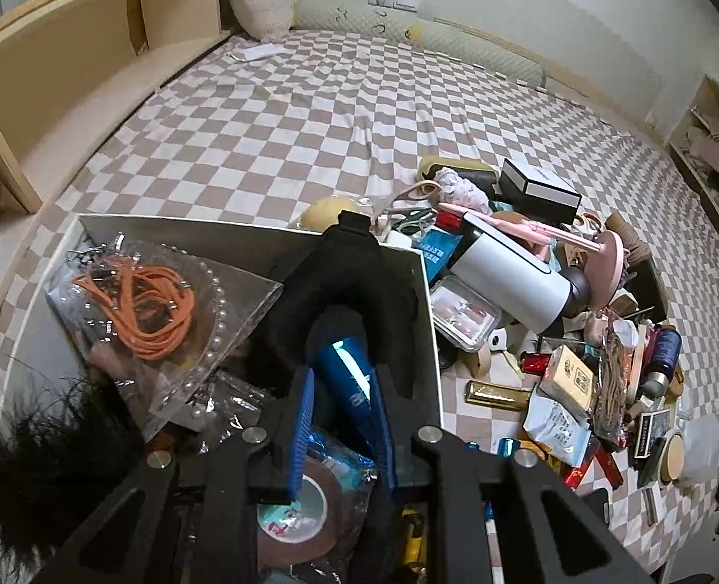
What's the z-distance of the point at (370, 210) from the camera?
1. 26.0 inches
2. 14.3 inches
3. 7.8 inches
2
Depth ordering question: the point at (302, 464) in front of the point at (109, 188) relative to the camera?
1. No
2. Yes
2
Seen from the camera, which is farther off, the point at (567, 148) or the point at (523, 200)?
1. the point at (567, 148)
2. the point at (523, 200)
1
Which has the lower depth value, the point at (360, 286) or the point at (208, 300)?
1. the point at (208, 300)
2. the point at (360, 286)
1
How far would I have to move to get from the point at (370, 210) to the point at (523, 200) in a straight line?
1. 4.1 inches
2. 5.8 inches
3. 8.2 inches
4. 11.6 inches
3
